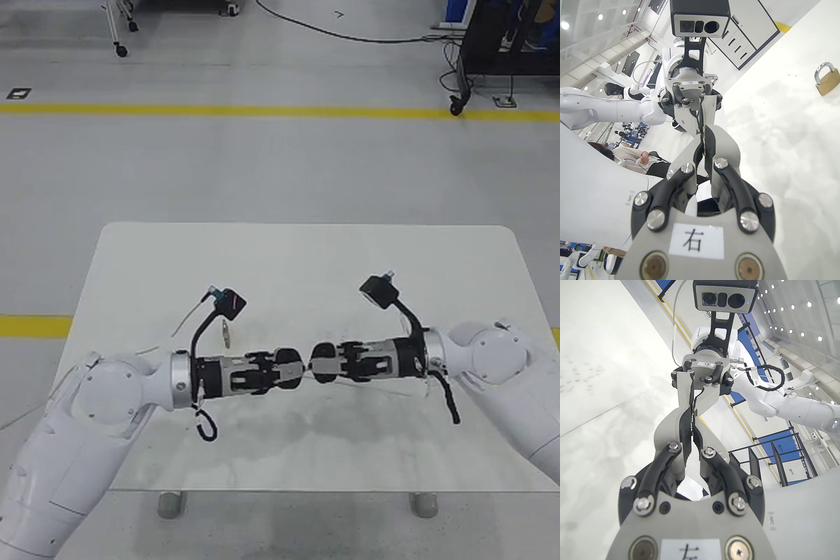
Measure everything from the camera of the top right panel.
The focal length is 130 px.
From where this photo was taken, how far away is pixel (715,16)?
The distance from the camera to pixel (715,16) comes out to 0.129m.
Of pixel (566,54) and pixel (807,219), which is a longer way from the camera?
In this photo, of pixel (566,54) and pixel (807,219), the more distant one is pixel (566,54).
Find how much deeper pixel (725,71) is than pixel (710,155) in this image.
The offset in depth of pixel (725,71) relative to pixel (710,155) is 1.925m.
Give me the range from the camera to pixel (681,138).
In this image, the depth of pixel (681,138) is roughly 2.139m.
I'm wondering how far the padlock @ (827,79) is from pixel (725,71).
The Euclidean distance from pixel (725,71) to the padlock @ (827,79) measures 2.078m.
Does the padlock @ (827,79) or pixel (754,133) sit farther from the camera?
Ranking the padlock @ (827,79) and pixel (754,133) by depth, the farther comes out as pixel (754,133).
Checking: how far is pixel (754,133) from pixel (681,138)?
The vector from pixel (754,133) to pixel (681,138) has a length of 1.847m.
